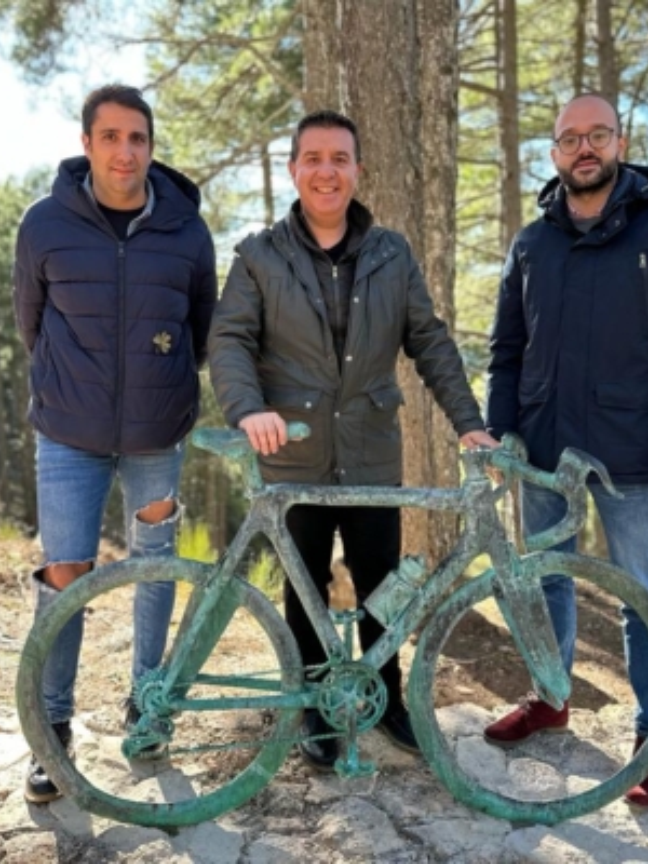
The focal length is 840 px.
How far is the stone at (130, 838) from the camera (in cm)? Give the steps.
Edge pixels: (97, 838), (172, 848)
Actual size: about 21.5 cm
Size in pixels = sqrt((172 - 97)^2 + (848 - 838)^2) = 76 px
Depth = focal length * actual size / size in pixels = 840 * 21.5 / 76 = 237.6 cm
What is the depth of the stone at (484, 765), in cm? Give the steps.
Edge pixels: (454, 743), (508, 781)
Actual size: about 22.0 cm
Size in pixels = sqrt((508 - 454)^2 + (781 - 743)^2) = 66 px
Depth = focal length * actual size / size in pixels = 840 * 22.0 / 66 = 280.0 cm
